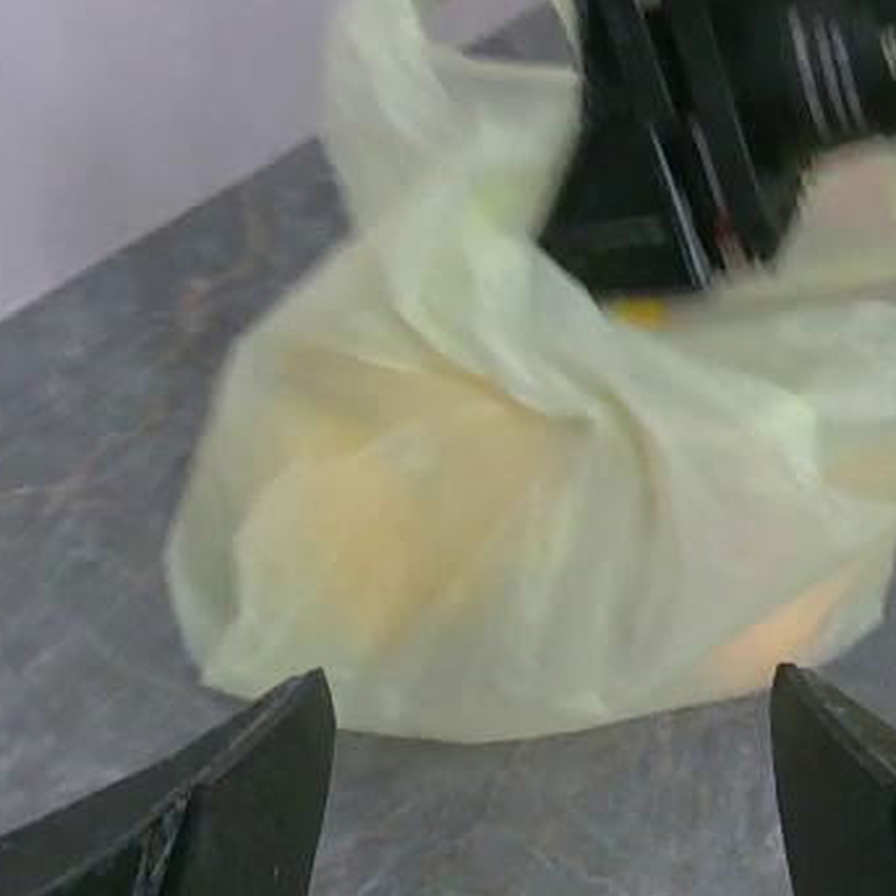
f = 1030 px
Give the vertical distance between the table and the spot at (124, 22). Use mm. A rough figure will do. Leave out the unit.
115
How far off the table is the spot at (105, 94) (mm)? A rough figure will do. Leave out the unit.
85
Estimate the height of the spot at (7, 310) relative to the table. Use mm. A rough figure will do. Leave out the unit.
0
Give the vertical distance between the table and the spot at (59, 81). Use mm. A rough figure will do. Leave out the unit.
104
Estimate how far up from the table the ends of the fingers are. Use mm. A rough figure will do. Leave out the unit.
321
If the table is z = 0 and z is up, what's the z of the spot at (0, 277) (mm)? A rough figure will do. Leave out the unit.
21
